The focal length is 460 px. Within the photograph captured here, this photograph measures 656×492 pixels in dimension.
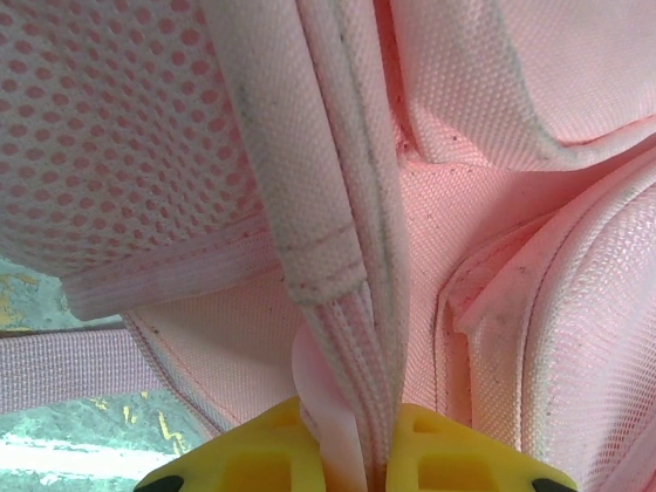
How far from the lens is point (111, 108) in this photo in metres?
0.082

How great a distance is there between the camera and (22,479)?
164 mm

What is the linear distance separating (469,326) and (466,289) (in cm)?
1.1

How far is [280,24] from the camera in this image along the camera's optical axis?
0.061 metres

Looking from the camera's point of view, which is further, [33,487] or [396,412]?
[33,487]

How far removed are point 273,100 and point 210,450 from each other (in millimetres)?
53

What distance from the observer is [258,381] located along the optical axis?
0.117 m

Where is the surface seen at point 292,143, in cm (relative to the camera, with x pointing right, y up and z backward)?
(-0.5, 1.4, -6.5)

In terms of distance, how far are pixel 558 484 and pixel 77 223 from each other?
8.9cm

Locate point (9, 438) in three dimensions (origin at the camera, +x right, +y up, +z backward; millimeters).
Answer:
(-109, -66, -160)

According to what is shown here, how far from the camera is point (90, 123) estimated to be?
8.3 cm

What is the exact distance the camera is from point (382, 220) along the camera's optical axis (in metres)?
0.073

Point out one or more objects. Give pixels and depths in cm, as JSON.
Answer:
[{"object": "pink strap", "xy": [339, 270], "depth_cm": 6.9}]

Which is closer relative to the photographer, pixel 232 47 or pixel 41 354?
pixel 232 47

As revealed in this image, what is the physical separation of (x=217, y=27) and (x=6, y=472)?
175 mm

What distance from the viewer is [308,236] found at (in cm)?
6.7

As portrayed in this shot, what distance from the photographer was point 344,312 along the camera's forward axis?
69 millimetres

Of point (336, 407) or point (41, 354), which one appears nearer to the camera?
point (336, 407)
